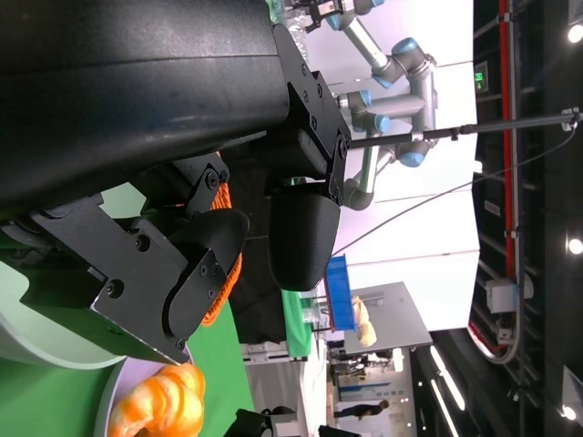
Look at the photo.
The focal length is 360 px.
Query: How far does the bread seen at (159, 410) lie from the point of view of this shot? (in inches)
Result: Around 14.8in
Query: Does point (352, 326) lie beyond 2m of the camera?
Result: No
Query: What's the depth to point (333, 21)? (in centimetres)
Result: Around 145.6cm
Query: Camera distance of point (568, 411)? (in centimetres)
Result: Around 369.0cm
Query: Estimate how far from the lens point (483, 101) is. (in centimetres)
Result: Around 430.4cm
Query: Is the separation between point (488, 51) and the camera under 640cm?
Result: Yes
